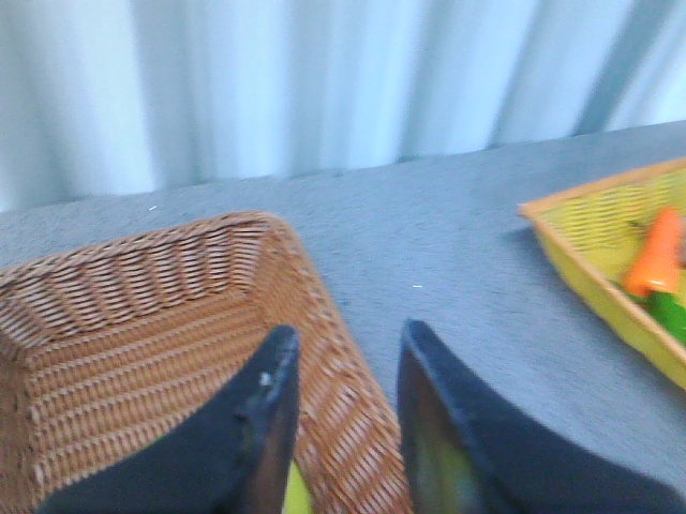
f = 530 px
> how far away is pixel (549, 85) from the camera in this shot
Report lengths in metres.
0.662 m
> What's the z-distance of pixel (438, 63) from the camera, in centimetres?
58.7 cm
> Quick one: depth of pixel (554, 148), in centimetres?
68.0 cm
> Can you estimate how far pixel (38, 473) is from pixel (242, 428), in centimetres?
32.4 cm
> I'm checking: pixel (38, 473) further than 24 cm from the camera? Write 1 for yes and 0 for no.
1
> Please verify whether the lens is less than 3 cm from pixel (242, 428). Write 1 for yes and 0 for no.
0
